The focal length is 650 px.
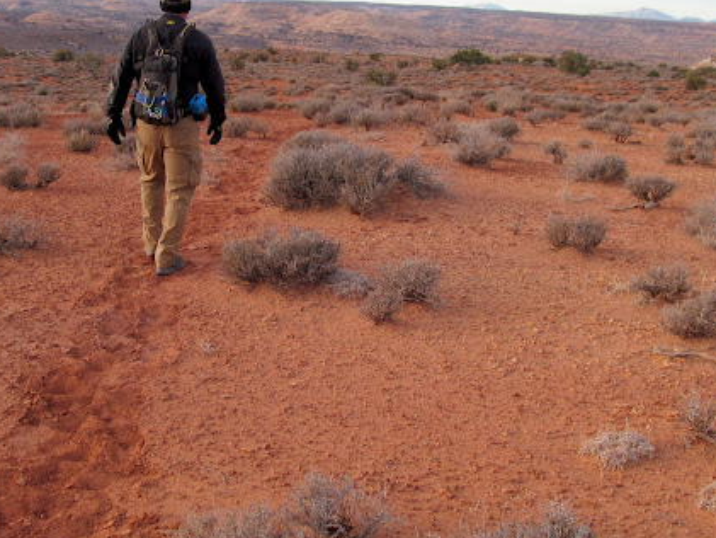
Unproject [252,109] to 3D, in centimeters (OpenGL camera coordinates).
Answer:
(-264, 398, -1581)

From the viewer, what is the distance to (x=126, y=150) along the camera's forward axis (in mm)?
9464

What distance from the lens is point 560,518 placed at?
2453 millimetres

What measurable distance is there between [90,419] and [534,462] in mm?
2355

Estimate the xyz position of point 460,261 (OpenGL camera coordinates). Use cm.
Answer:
(93, 8, -608)

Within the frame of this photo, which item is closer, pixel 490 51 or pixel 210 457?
pixel 210 457

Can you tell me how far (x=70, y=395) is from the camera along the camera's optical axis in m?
3.69

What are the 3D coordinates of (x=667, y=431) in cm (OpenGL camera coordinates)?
(165, -87, -366)

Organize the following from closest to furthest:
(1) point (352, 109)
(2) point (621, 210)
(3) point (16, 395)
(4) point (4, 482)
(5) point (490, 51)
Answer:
(4) point (4, 482) → (3) point (16, 395) → (2) point (621, 210) → (1) point (352, 109) → (5) point (490, 51)

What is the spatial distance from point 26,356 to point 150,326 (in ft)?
2.89

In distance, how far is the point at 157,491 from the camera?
2.97 m

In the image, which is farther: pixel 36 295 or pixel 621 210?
pixel 621 210

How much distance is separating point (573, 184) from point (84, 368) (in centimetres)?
732

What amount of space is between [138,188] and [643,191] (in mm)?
6462

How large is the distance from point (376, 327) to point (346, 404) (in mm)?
1026

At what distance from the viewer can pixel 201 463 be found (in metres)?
3.18

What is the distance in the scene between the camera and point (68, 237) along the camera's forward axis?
6.29 m

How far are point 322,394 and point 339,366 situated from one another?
0.35 m

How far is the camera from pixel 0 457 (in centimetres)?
308

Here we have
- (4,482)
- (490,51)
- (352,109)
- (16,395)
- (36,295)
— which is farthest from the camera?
(490,51)

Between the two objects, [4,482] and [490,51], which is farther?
[490,51]

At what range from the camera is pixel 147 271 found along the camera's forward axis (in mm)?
5588

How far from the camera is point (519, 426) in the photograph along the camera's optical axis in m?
3.69
